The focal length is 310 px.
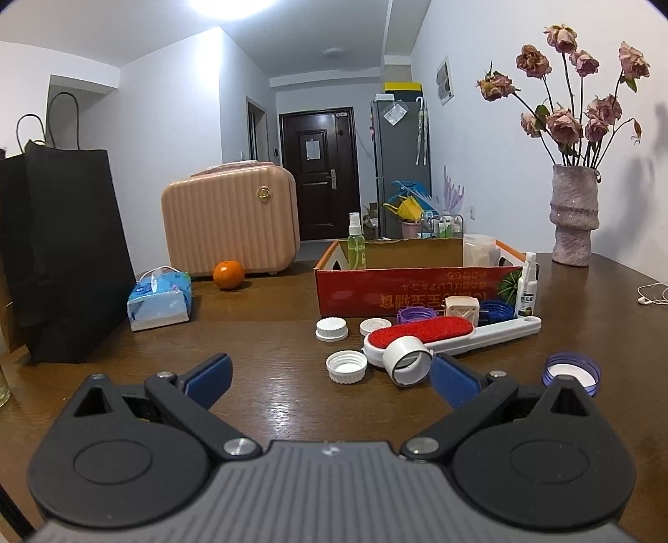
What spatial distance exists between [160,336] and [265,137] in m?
4.209

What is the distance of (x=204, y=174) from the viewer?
65.3 centimetres

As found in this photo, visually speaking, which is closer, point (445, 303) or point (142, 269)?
point (445, 303)

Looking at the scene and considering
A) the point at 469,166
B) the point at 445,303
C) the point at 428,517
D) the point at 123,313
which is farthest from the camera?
the point at 469,166

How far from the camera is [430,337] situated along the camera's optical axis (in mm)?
312

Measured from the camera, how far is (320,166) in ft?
15.420

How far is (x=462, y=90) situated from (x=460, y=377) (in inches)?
86.61

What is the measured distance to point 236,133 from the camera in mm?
2962

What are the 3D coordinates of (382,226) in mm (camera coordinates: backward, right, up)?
(-3280, 538, 563)

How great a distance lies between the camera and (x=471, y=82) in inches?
59.61

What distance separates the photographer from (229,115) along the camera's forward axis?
2731 mm

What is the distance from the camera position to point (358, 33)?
2.744 m

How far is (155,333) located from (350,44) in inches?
156.94

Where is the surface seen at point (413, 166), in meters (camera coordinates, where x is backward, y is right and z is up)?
(-2.966, 0.833, 1.150)

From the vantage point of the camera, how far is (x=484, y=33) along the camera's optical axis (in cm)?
112.7

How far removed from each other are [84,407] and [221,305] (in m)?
0.473

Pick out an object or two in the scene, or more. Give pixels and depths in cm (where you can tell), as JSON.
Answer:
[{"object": "cream cube", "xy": [461, 308], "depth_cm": 35.7}, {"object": "red lint brush", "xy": [422, 331]}, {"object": "white spray bottle", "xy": [527, 287], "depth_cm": 35.1}, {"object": "blue cap", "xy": [496, 311], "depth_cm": 37.1}, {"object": "red cardboard box", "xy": [413, 287], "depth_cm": 41.3}, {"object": "white tape ring", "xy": [407, 361]}]

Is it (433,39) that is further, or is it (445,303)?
(433,39)
